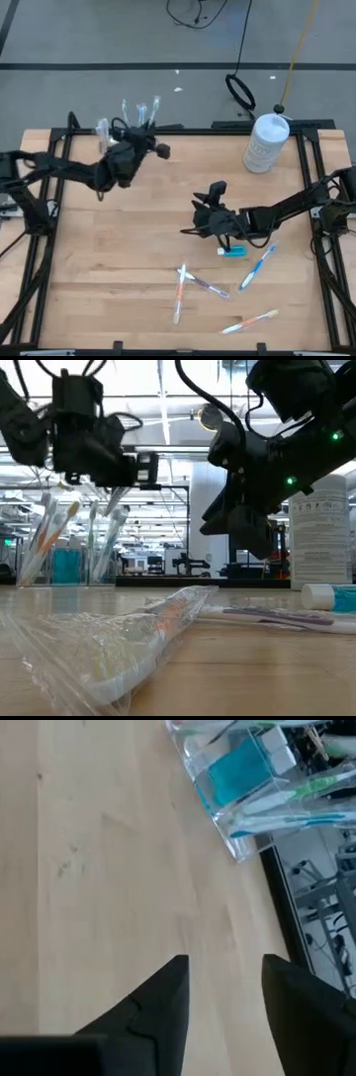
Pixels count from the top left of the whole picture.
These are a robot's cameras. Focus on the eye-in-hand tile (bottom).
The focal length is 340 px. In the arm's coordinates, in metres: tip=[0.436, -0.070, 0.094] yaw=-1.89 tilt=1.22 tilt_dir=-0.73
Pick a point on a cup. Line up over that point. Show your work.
Cup: pixel (259, 777)
Where the gripper would land: (68, 1035)
Offset right in the picture ≈ 0.107 m
Offset up in the picture ≈ 0.275 m
Picture right, in the arm's axes = (cos(yaw), sin(yaw)) = (cos(-1.89), sin(-1.89)) = (-0.314, -0.949)
Picture up, in the arm's axes = (-sin(yaw), cos(yaw)) = (0.949, -0.314)
Move = offset right × picture right + offset up × picture up = 0.107 × (-0.314, -0.949) + 0.275 × (0.949, -0.314) = (0.227, -0.188) m
Target = tip + move = (0.436, -0.070) + (0.227, -0.188) = (0.663, -0.258) m
Length of the move = √(0.227² + (-0.188)²) = 0.295 m
Lined up already (within 0.02 m)? 0.295 ≥ 0.02, so no
